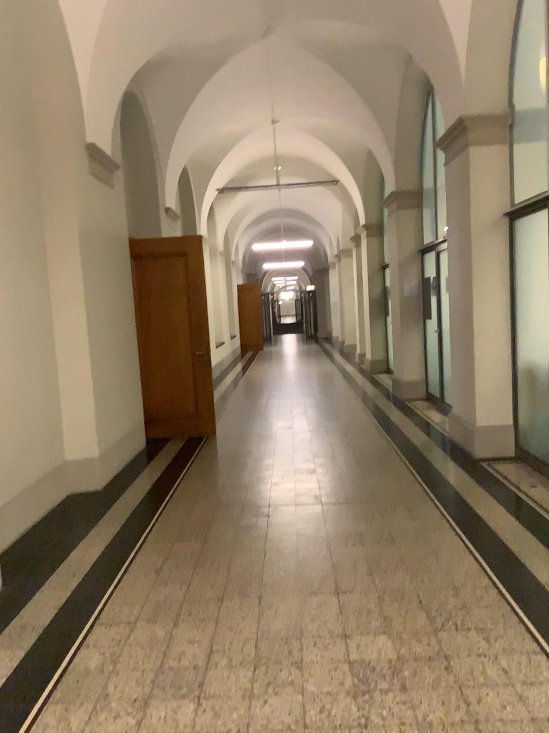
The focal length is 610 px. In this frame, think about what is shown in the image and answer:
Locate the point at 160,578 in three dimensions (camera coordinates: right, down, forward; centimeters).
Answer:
(-65, 120, 343)

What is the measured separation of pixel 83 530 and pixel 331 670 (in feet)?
7.68

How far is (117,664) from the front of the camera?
2.62 meters

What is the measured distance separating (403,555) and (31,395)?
9.57 feet

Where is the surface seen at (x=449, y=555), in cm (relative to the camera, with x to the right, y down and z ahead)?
(101, 111, 354)

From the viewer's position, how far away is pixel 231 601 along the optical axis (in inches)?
123

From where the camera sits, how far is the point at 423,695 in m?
2.31

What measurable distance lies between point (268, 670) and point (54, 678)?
2.94 ft

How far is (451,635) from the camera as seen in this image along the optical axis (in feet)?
8.89

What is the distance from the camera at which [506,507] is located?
418 cm

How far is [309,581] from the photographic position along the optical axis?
3312 mm

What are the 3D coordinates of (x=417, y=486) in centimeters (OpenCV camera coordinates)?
(112, 97, 481)

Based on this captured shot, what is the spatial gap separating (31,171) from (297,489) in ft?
10.7

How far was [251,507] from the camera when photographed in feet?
14.9

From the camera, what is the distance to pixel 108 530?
422 centimetres

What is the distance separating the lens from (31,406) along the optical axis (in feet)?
15.0
